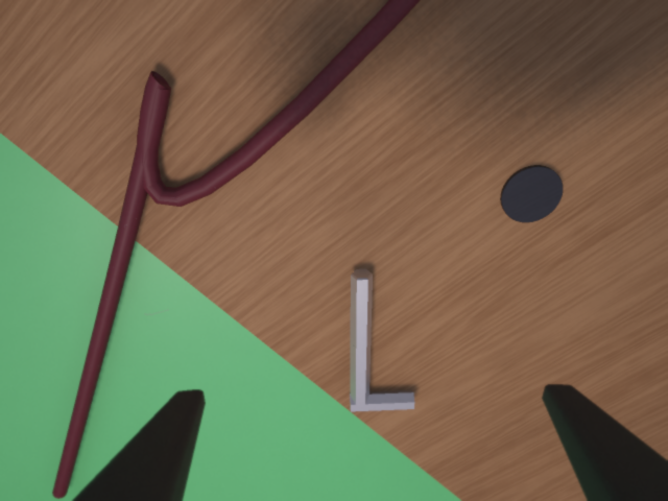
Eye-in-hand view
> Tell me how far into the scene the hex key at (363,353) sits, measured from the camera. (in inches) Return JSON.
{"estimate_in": 8}
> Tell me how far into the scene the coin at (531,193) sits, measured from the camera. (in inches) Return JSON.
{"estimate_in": 7}
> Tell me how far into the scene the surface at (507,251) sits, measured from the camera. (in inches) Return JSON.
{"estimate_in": 8}
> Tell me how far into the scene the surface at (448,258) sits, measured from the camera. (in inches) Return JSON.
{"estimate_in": 8}
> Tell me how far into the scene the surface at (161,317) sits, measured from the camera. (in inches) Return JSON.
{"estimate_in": 8}
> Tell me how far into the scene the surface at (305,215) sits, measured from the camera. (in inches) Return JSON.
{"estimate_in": 7}
